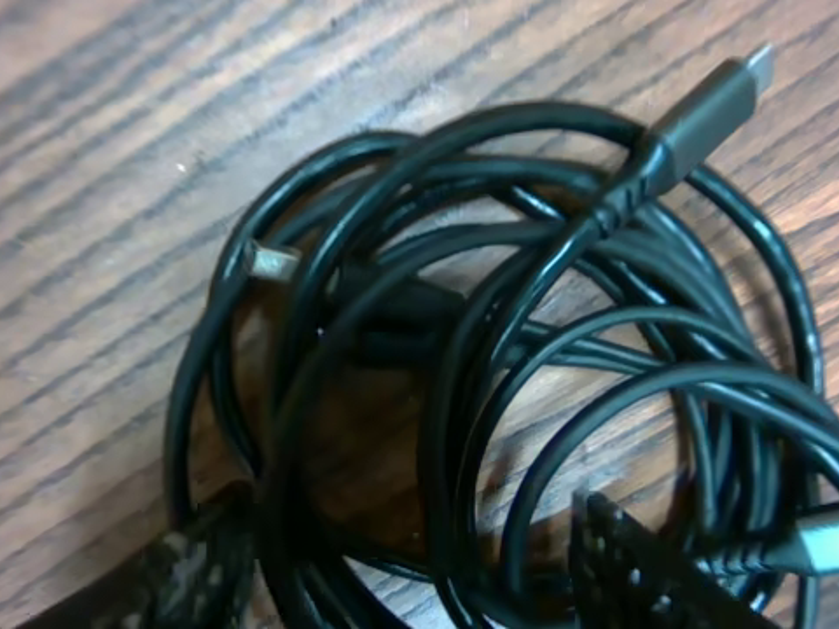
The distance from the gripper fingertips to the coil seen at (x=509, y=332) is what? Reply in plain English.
From the end effector fingertips to the coil seen at (x=509, y=332) it is 0.035 m.
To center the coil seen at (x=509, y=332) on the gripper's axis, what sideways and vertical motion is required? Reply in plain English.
Aligning the claw with the coil seen at (x=509, y=332) in the gripper's own frame takes 0.016 m to the right and 0.027 m up.
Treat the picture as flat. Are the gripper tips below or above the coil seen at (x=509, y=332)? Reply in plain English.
In the picture, the gripper tips are below the coil seen at (x=509, y=332).
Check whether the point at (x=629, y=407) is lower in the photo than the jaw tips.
No.
